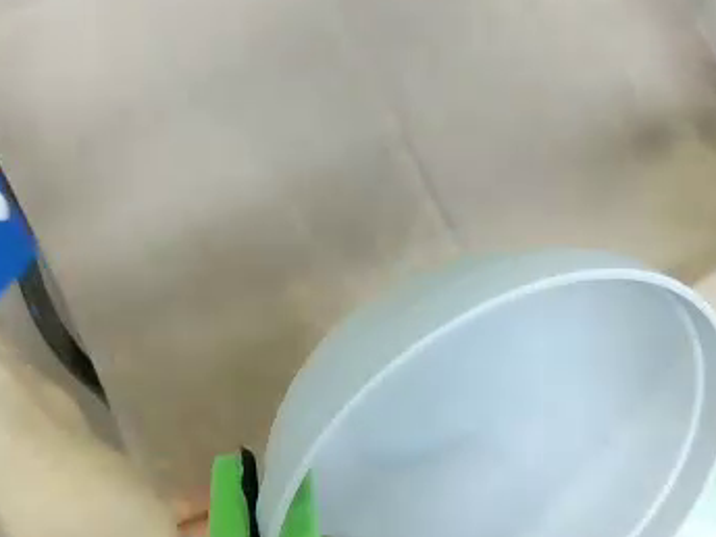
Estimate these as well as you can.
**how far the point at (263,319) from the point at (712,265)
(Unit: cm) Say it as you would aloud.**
Thirty-one centimetres.

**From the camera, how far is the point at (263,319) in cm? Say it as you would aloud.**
Forty-one centimetres.

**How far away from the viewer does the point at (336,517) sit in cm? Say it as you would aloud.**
Sixteen centimetres.

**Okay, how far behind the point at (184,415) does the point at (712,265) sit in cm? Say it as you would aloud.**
Seven centimetres.

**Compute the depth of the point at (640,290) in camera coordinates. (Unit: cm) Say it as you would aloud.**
Fifteen centimetres.

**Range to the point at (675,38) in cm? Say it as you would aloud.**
Forty-six centimetres.

